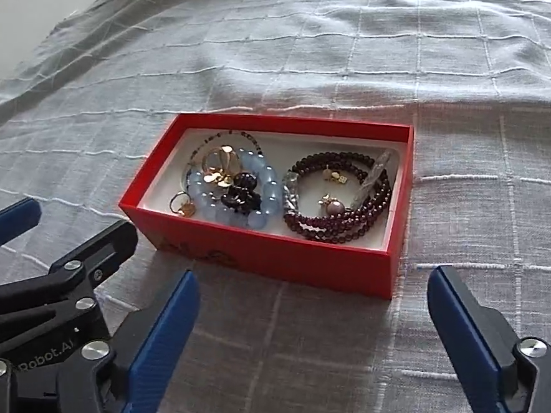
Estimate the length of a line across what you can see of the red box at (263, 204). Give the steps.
Physical size ≈ 10.6 cm
Endpoints: (254, 272), (277, 116)
Apparent size = √((277 − 254)² + (272 − 116)²) = 158 px
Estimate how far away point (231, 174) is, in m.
0.257
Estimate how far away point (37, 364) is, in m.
0.091
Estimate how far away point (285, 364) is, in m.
0.200
